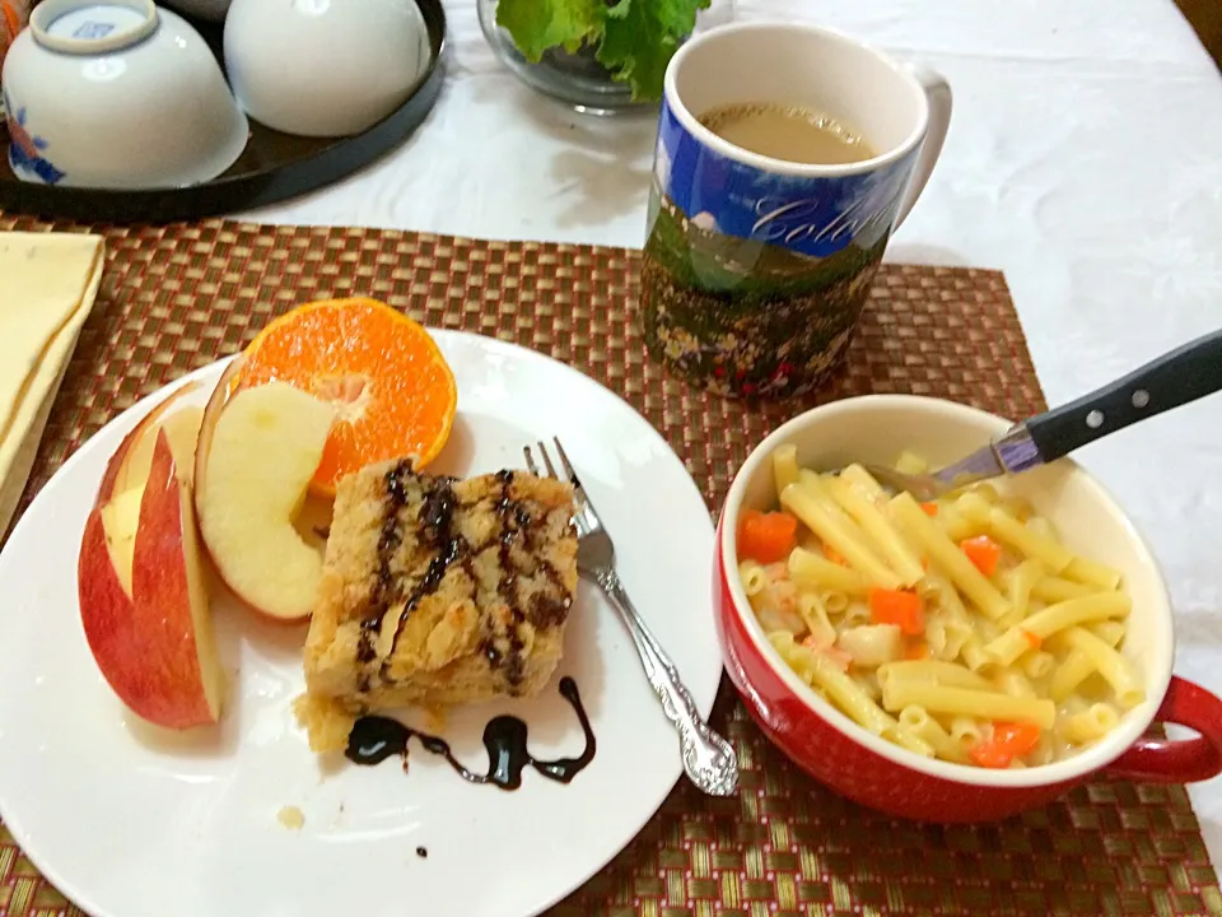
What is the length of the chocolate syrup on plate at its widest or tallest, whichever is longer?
~6.7 centimeters
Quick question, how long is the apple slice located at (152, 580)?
~8.3 centimeters
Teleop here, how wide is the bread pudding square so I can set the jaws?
~7.5 centimeters
